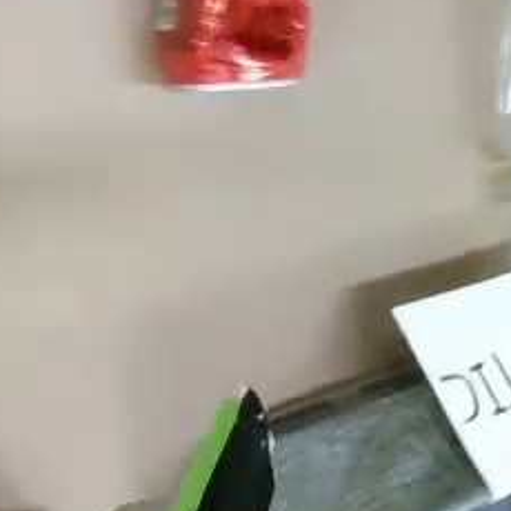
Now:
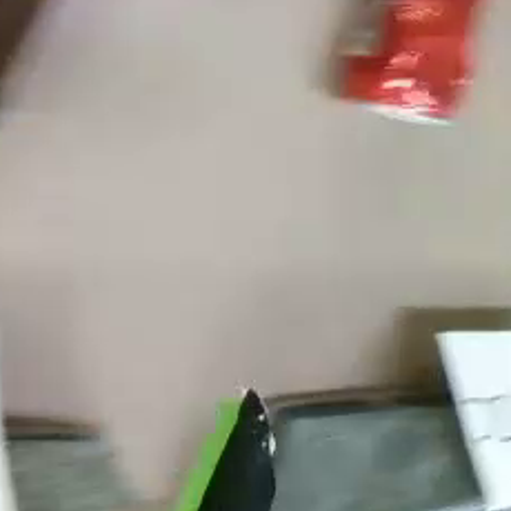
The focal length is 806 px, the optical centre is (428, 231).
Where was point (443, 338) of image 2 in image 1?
[401, 313]
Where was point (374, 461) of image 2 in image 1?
[342, 475]
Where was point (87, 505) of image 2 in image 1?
out of view
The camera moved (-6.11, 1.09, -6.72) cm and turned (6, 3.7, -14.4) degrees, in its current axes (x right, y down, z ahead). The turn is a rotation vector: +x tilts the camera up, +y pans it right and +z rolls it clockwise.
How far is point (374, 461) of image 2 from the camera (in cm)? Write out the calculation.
In image 1: (342, 475)
Lens distortion: too large to triangulate
Depth by eye ≈ 38.8 cm
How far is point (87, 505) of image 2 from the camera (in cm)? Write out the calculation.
In image 1: out of view, so can't triangulate
Depth by eye ≈ 28.0 cm
